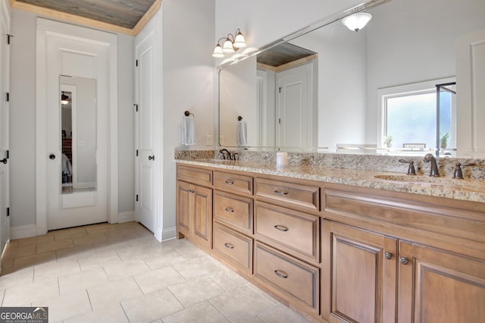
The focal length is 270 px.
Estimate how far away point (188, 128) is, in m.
2.977
